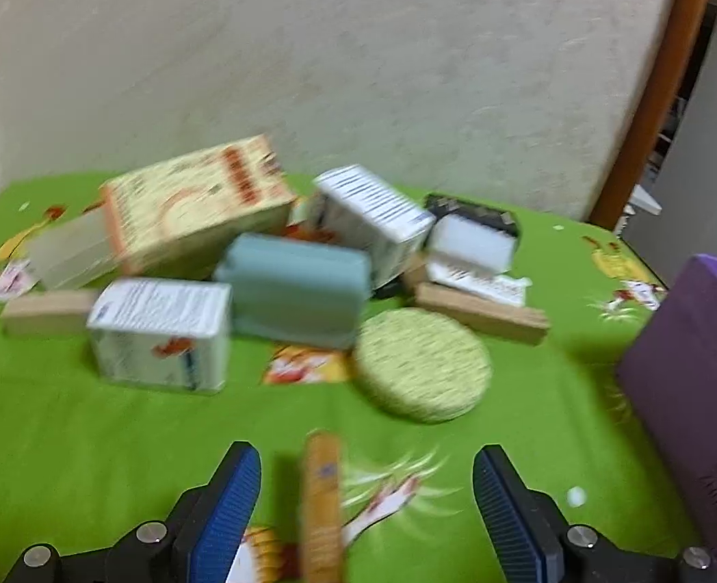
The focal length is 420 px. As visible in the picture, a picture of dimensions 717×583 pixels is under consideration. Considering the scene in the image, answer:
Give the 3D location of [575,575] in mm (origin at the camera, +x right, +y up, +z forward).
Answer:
(42, -54, 59)

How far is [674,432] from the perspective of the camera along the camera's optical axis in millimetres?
212

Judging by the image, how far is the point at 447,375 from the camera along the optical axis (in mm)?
222

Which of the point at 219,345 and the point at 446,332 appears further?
the point at 446,332

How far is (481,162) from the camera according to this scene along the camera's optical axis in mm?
470

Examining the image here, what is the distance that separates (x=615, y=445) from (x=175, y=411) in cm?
26.4

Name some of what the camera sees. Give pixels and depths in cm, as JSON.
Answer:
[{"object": "white box", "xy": [159, 334], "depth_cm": 17.6}, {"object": "teal box", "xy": [297, 290], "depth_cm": 21.1}, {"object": "small orange box", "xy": [322, 520], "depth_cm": 13.4}]

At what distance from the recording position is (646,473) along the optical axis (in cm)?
20.5

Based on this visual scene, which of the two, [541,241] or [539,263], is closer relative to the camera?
[539,263]

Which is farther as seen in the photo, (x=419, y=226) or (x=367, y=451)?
(x=419, y=226)

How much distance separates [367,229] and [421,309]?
0.07 m

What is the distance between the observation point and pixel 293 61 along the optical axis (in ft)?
1.20

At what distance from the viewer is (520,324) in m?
0.28

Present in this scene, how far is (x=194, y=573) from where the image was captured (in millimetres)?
61

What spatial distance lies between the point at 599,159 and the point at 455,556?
20.71 inches

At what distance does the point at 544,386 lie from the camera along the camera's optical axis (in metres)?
0.25

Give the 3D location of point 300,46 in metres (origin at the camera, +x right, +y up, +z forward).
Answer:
(-0.057, 0.240, 0.355)
